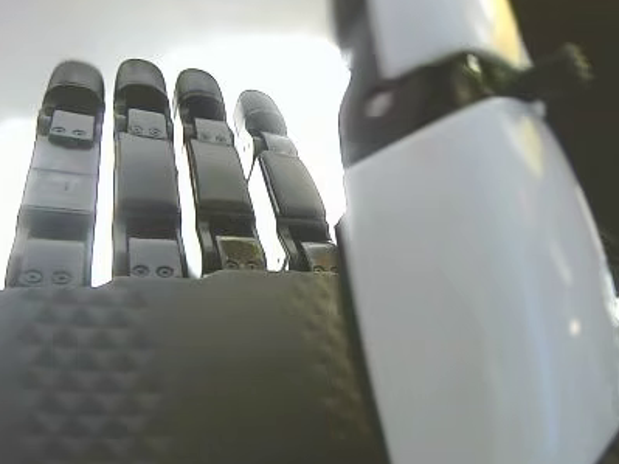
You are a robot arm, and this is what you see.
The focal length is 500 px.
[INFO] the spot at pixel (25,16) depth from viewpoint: 31.1 cm.
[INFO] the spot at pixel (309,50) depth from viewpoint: 40.9 cm.
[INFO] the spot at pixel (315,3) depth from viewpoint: 40.6 cm.
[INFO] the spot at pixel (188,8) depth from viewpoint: 35.9 cm.
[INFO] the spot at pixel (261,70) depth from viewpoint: 39.1 cm.
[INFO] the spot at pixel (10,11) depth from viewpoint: 30.6 cm.
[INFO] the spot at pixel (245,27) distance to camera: 38.1 cm.
